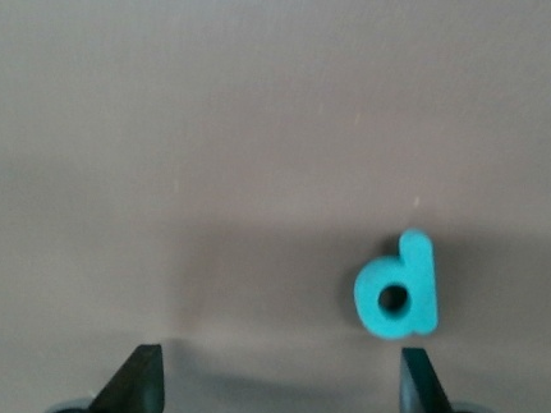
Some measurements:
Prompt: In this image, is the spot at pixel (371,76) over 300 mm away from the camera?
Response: no

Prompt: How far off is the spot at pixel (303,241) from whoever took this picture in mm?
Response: roughly 157 mm

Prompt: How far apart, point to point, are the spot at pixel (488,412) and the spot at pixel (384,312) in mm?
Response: roughly 54 mm

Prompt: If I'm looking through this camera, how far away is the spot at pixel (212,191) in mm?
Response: roughly 156 mm

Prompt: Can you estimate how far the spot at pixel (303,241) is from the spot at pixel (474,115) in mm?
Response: roughly 65 mm

